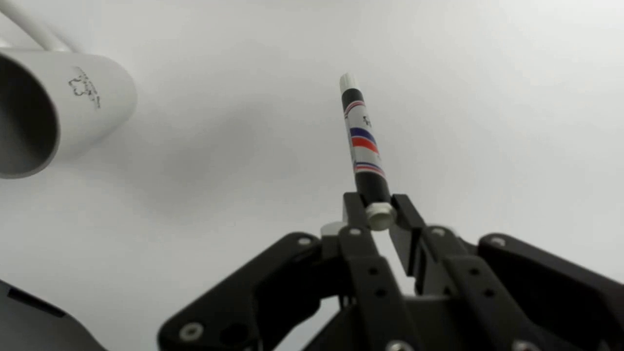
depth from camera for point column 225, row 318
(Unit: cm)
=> Around 8.7 centimetres.
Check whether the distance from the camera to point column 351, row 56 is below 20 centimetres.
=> No
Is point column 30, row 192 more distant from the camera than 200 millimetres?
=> Yes
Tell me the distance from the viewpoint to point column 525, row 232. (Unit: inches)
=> About 16.4 inches.
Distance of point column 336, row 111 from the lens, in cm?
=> Roughly 36.2 centimetres from the viewpoint.
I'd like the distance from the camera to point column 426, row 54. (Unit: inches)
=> I'd say 13.5 inches.
